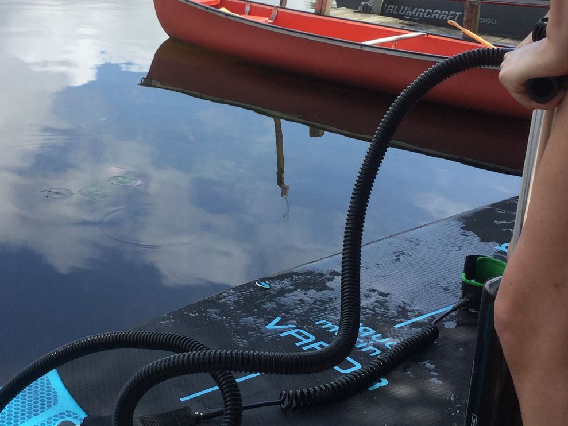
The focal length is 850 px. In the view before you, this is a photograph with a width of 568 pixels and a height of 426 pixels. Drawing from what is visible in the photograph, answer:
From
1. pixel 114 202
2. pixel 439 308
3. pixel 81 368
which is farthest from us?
pixel 114 202

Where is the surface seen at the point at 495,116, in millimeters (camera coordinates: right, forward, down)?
(1954, 7845, -900)

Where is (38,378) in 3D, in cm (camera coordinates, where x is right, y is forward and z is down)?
(-55, 189, 37)

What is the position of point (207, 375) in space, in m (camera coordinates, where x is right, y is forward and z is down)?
(-0.20, 2.21, 0.42)

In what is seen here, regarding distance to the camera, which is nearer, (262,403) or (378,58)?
(262,403)

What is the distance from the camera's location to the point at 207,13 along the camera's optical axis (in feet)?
28.7

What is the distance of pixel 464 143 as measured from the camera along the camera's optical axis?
746cm

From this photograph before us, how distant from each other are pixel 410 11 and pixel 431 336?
32.6ft

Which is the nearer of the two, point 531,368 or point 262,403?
point 531,368

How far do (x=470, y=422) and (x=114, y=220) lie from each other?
4053 millimetres

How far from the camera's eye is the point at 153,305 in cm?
438

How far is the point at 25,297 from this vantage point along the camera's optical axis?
14.0 ft

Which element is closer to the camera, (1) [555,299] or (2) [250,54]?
(1) [555,299]

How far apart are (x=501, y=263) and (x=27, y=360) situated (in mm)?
2322

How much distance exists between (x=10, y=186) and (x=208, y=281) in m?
1.75

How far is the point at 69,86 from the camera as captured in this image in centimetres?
788

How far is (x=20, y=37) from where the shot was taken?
369 inches

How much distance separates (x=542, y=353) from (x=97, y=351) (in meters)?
1.12

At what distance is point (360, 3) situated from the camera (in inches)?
481

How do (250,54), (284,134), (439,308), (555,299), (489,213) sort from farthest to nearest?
1. (250,54)
2. (284,134)
3. (489,213)
4. (439,308)
5. (555,299)

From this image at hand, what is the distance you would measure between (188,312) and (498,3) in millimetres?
8977

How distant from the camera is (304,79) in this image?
864cm

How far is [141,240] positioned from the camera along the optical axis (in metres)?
5.00
